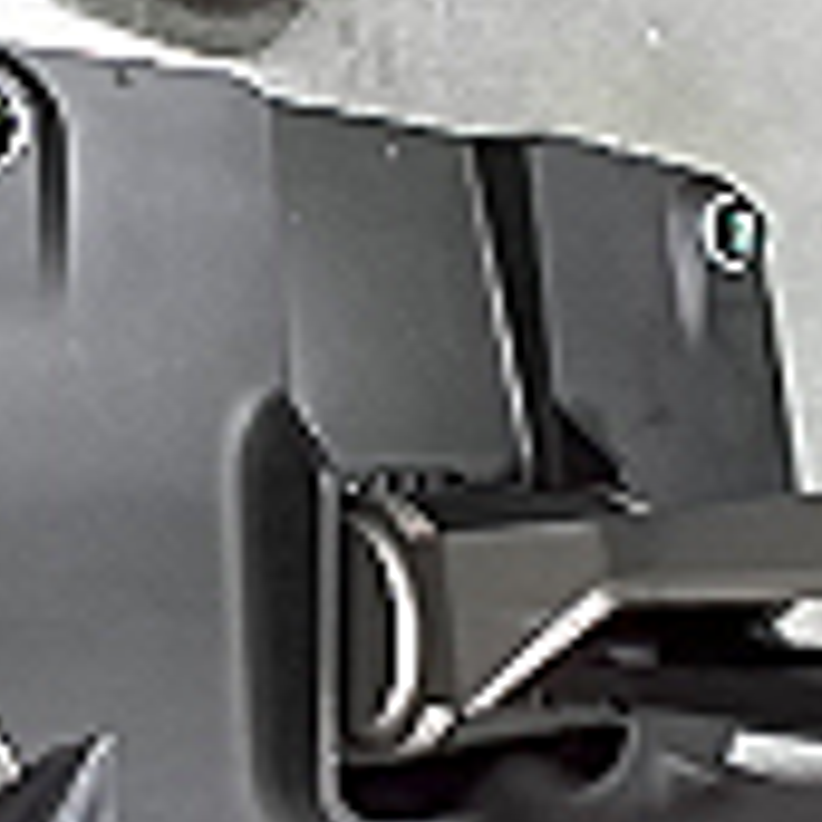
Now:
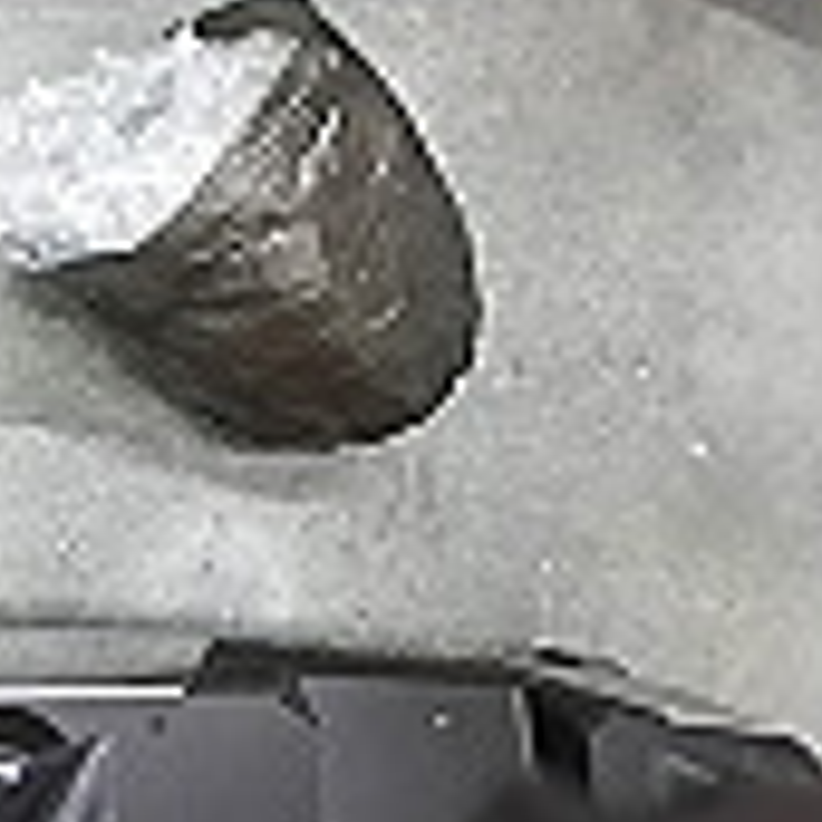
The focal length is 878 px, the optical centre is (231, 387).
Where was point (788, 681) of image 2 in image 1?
hidden
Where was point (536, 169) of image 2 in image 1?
out of view
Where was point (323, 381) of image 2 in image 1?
out of view
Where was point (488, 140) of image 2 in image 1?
out of view
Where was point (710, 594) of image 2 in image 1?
hidden
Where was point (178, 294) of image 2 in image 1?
out of view
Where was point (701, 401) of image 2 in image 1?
out of view
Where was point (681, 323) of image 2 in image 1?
out of view
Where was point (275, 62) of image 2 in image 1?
out of view
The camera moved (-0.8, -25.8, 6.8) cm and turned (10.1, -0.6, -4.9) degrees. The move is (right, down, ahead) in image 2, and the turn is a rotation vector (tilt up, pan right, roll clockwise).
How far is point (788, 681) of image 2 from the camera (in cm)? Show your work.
In image 1: hidden, so can't triangulate
Depth by eye ~ 103.0 cm
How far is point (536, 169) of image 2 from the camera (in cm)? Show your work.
In image 1: out of view, so can't triangulate
Depth by eye ~ 98.8 cm
